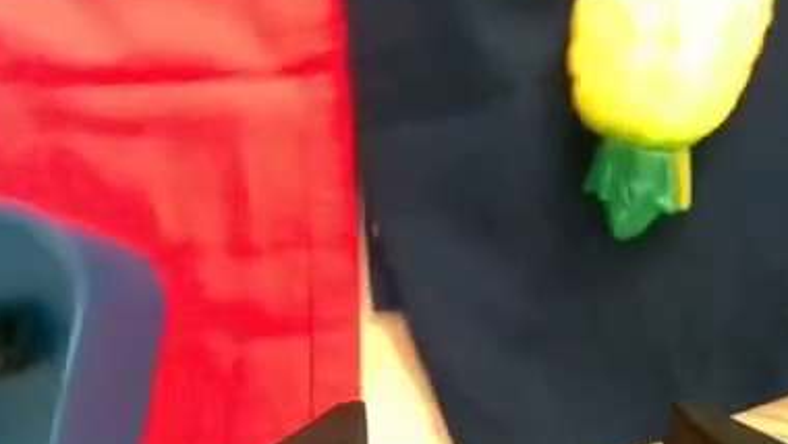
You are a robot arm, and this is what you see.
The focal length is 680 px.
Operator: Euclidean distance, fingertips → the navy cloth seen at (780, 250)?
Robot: 13.4 cm
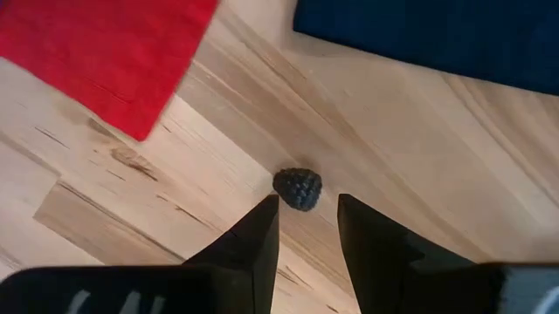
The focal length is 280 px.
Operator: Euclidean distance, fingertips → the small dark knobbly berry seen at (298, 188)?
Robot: 4.1 cm
